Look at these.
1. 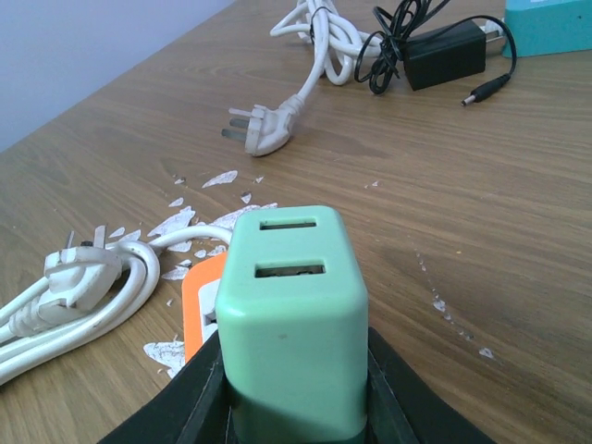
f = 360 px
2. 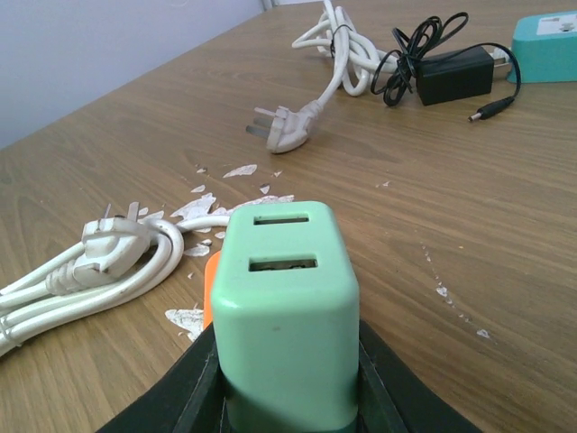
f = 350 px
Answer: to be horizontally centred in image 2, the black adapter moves left.
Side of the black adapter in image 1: right.
